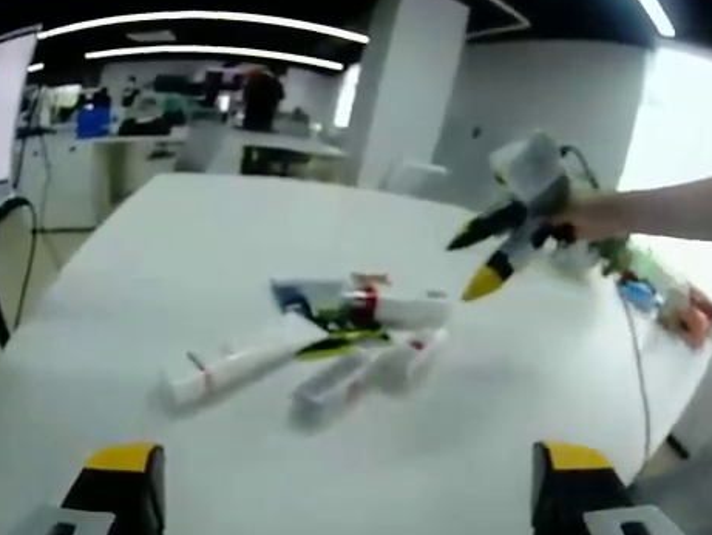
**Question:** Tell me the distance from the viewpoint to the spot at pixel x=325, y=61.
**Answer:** 497.4 centimeters

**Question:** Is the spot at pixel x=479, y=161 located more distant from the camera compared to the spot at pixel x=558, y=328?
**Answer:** yes

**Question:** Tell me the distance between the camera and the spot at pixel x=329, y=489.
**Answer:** 20.4 centimeters

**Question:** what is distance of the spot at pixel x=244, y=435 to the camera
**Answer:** 23.1 centimeters

